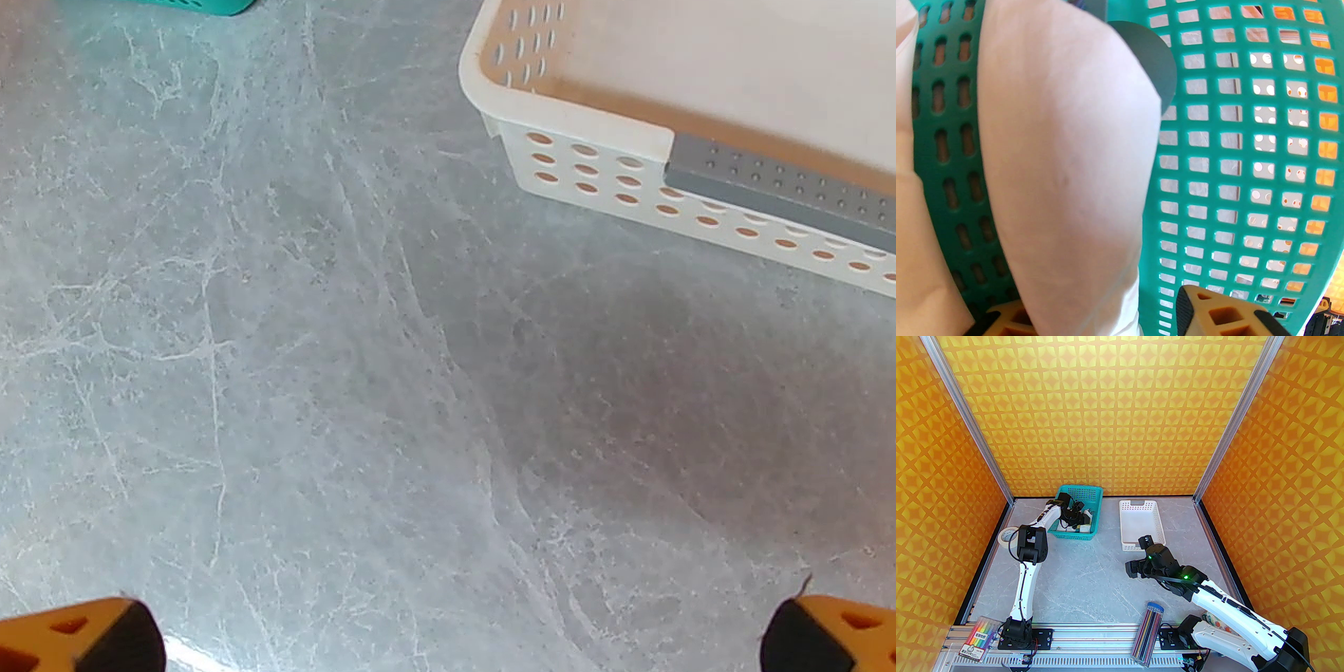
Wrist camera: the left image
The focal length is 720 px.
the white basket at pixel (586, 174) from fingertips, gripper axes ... right: 4.3 centimeters, up: 1.0 centimeters, forward: 16.3 centimeters
